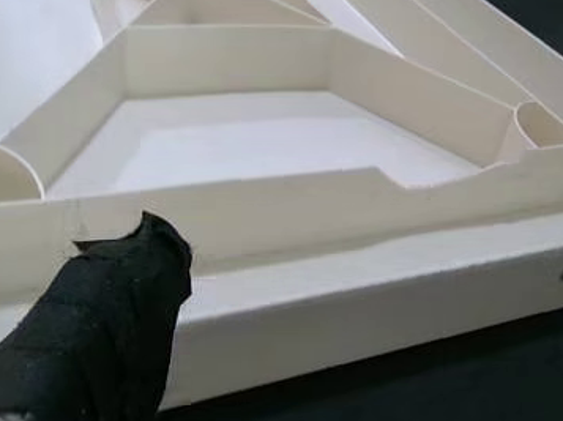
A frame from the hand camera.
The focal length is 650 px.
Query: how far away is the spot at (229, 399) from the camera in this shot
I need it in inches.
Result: About 6.4 inches from the camera.
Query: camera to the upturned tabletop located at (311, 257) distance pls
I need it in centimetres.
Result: The camera is 20.0 centimetres from the upturned tabletop located at (311, 257).
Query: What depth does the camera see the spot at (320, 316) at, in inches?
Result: Its depth is about 6.1 inches.
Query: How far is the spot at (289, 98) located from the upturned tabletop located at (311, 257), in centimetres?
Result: Straight line: 9.9 centimetres.
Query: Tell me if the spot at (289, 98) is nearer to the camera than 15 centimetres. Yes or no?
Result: No.
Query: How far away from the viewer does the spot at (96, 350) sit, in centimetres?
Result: It's 7.2 centimetres away.
